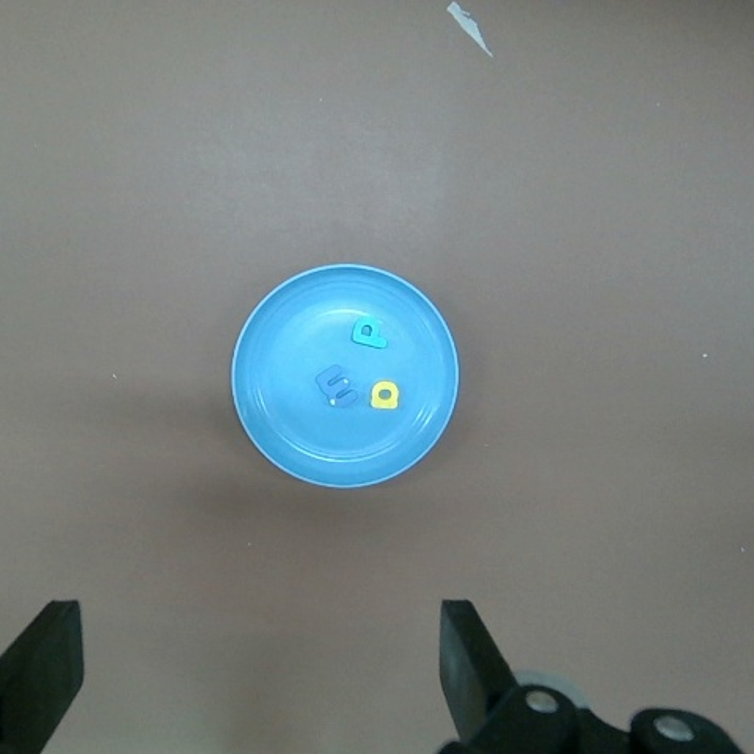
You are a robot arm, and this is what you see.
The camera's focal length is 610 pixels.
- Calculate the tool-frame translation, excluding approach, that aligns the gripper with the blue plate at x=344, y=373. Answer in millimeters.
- 48 mm to the right, 38 mm up
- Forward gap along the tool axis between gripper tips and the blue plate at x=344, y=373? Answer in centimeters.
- 39.2 cm
